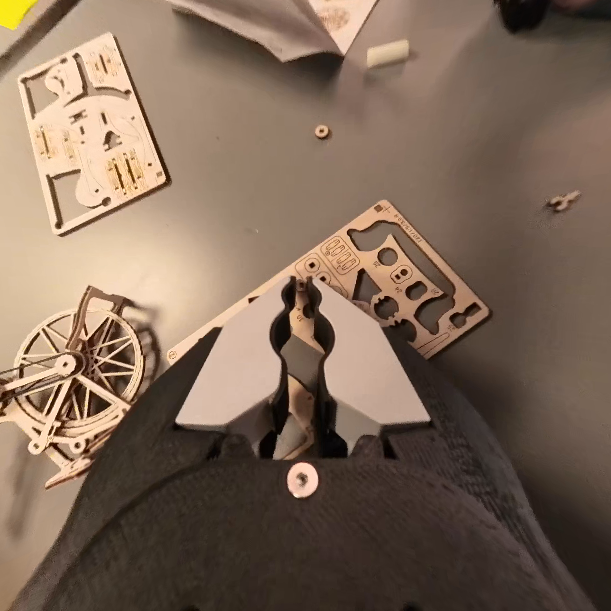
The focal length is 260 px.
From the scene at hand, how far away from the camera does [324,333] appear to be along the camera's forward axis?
0.342ft

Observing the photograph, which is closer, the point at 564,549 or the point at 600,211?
the point at 564,549

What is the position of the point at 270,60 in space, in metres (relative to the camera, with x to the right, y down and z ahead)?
(-0.027, -0.188, 0.197)

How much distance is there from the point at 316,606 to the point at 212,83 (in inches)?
10.99

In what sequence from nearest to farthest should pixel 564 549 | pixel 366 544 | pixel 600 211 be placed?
1. pixel 366 544
2. pixel 564 549
3. pixel 600 211

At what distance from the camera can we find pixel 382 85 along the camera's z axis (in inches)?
7.11

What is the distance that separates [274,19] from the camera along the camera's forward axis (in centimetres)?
14.6

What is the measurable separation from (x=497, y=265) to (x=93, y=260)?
0.855 feet

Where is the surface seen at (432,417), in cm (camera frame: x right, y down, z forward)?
(3.3, 2.9, 6.6)

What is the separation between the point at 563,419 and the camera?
0.128m

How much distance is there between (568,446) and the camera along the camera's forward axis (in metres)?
0.126

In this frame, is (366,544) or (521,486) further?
(521,486)

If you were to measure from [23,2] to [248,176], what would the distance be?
0.314 metres

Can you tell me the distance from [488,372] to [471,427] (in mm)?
93

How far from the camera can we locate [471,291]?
5.62 inches

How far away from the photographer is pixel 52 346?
5.78 inches

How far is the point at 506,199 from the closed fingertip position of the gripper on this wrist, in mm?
130

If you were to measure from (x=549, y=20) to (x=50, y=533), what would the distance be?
0.449 metres

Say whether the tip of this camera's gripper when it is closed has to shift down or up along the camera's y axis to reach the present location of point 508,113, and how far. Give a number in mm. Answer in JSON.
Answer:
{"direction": "up", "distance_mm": 108}

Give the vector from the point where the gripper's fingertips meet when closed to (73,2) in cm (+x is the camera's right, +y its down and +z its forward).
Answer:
(-21.6, -26.6, 8.6)

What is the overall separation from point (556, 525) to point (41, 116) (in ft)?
1.408

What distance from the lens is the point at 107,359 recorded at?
0.148 m

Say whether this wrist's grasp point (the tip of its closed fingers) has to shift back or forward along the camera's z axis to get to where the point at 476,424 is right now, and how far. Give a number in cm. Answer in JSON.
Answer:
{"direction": "back", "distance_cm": 8.8}

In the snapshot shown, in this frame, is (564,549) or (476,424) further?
(564,549)

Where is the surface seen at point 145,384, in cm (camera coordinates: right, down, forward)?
(-9.8, 4.8, 15.6)

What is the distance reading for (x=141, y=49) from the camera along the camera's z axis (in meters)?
0.215

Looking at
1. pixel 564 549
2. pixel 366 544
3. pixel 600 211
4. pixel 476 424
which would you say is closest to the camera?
pixel 366 544
